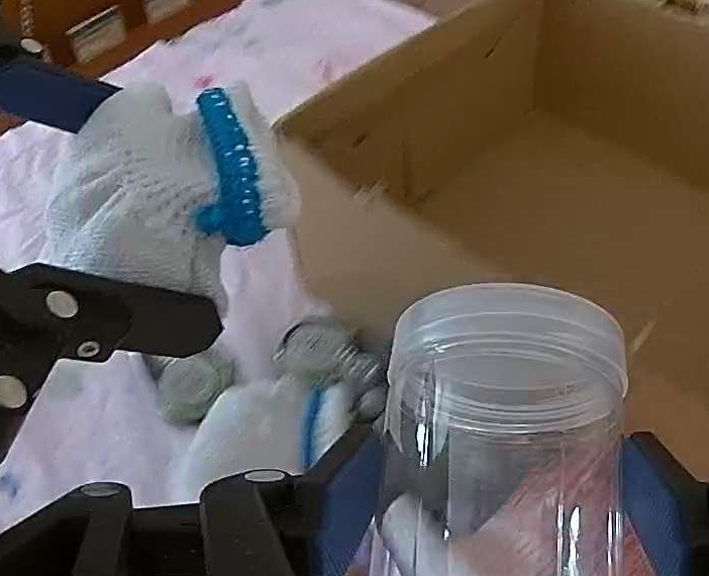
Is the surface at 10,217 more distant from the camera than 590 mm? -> No
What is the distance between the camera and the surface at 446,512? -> The surface at 446,512 sits about 122 mm away.
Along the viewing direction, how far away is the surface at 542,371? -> Around 130 mm.
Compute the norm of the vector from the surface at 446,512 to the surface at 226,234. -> The distance is about 84 mm.
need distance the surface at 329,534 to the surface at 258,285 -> They're about 307 mm apart.
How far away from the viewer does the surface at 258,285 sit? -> About 399 mm.
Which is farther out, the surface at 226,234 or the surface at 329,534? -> That would be the surface at 226,234.
